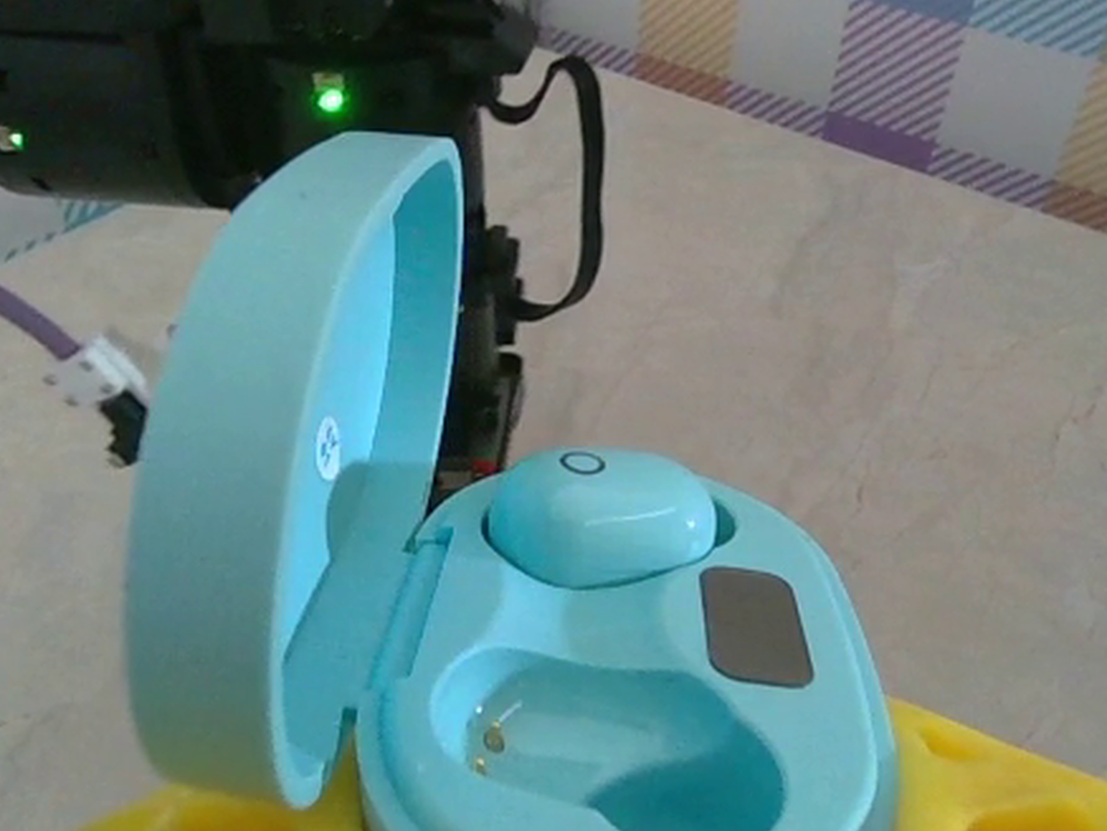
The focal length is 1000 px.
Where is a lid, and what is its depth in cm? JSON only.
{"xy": [290, 454], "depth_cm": 5.4}
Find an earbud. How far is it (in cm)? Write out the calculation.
Location: (581, 518)
Edges: (490, 519), (715, 519)
Apparent size = 715 − 490 = 225 px
Actual size ≈ 2.1 cm
Distance from the camera = focal length × actual size / apparent size = 1000 × 2.1 / 225 = 9.3 cm
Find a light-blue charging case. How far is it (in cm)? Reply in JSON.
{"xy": [626, 784], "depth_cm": 7.0}
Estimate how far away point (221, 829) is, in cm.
6.8
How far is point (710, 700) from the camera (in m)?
0.073
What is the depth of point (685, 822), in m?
0.071
